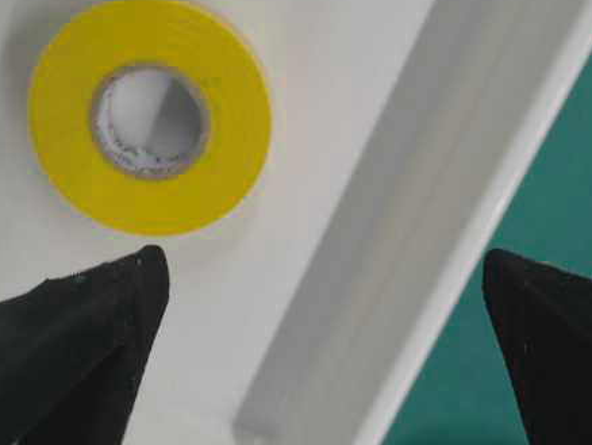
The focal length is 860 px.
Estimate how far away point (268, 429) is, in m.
0.315
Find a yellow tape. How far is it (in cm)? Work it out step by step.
Pixel: (243, 119)
Endpoints: (27, 116), (270, 116)
Size in pixels = 270 - 27 = 243 px
True size ≈ 7.2 cm
Depth = focal length * true size / size in pixels = 860 * 7.2 / 243 = 25.5 cm
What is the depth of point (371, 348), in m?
0.284
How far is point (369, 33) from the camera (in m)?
0.273
